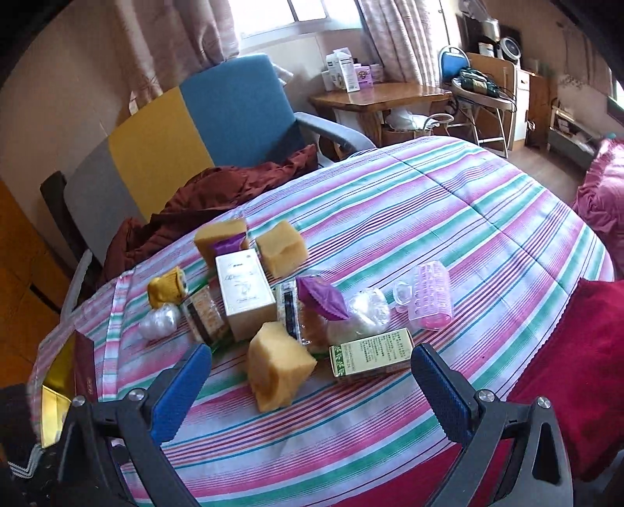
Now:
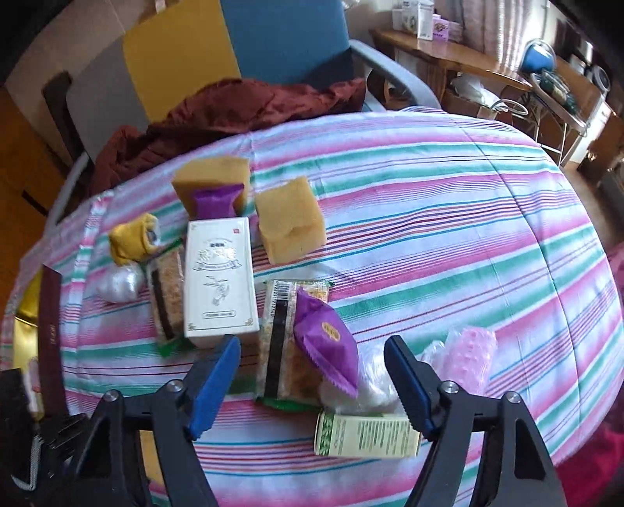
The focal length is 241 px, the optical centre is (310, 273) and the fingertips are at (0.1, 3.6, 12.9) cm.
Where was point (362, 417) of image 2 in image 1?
[361, 339]
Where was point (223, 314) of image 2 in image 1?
[250, 298]
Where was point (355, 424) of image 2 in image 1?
[358, 344]
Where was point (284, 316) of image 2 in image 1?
[291, 301]
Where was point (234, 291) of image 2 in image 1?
[255, 285]
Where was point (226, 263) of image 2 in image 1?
[246, 273]
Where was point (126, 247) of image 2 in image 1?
[164, 291]
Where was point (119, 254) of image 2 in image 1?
[158, 298]
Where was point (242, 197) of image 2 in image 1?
[246, 241]
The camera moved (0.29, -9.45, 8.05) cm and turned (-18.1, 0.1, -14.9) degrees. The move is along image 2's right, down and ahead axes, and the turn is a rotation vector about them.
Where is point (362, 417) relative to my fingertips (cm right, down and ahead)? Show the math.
Match in image 1: (361, 339)
Lens distortion: too large to triangulate
Estimated depth ≈ 13.8 cm
Right of the camera ≈ 3.5 cm
Down from the camera ≈ 9.7 cm
From the fingertips = (right, down, depth) - fingertips = (3.5, 9.7, 13.8) - (0.1, 3.6, 12.9) = (3.4, 6.1, 0.9) cm
Is that point where the fingertips would close? no
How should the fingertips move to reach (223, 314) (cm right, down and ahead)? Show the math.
Match in image 1: (250, 298)
Lens distortion: small
With the camera's turn undone = (250, 298) rotated by (18.1, -0.1, 14.9) degrees = (253, 205)
Shift in y = 205 - 314 = -109 px
Pixels from centre = 205 - 273 = -68 px
Depth = (focal length * move down - pixels from centre * move ahead) / shift = (241 * (-9.45) - (-68) * 8.05) / (-109) = (-2277.45 - (-547.4)) / (-109) = -1730.05 / (-109) = 15.9 cm
Right of the camera ≈ -6.1 cm
Down from the camera ≈ 2.8 cm
From the fingertips = (right, down, depth) - fingertips = (-6.1, 2.8, 15.9) - (0.1, 3.6, 12.9) = (-6.2, -0.8, 3.0) cm
Is that point where the fingertips would close? no
